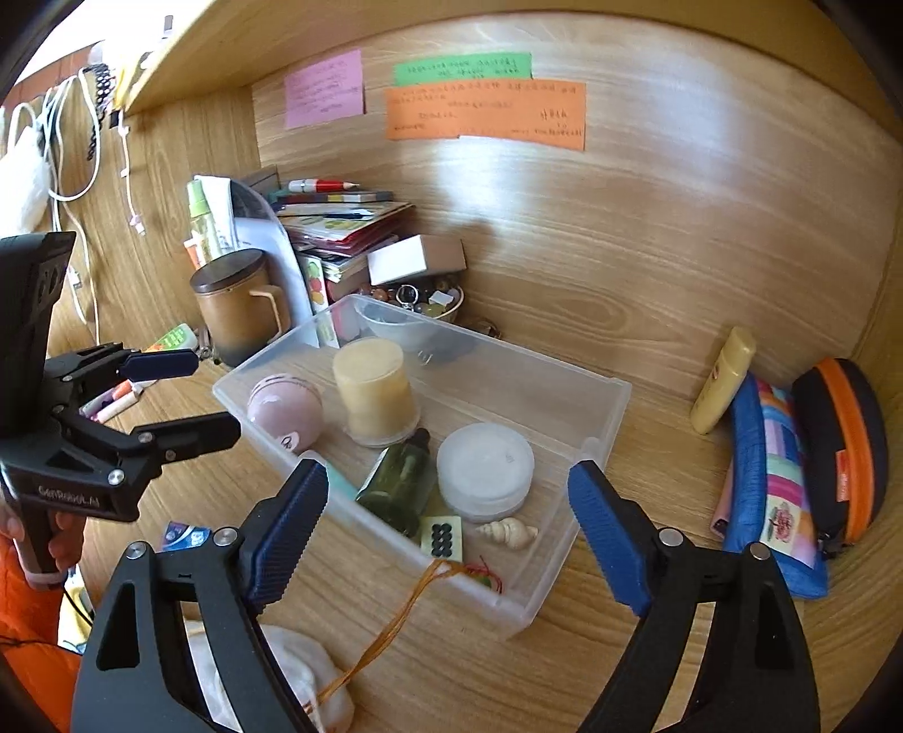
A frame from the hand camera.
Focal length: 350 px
With two side-by-side cameras at this spot, which would have the smaller pixel offset between views: the white drawstring pouch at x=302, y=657 or the orange note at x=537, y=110?
Options: the white drawstring pouch | the orange note

the orange note

Would the white drawstring pouch need a longer hook than the orange note to pull it in to the camera?
Options: no | yes

no

Suppose you tipped the photo onto its side so its top edge faced right. Which of the white drawstring pouch or the orange note would sit nearer the left edge?
Options: the white drawstring pouch | the orange note

the white drawstring pouch

Is a small leftward camera yaw a good way to centre the white drawstring pouch?
Options: yes | no

yes

Which way, rightward or leftward in the camera's view, must the white drawstring pouch be slid to knock into the orange note?
Options: leftward | rightward

rightward

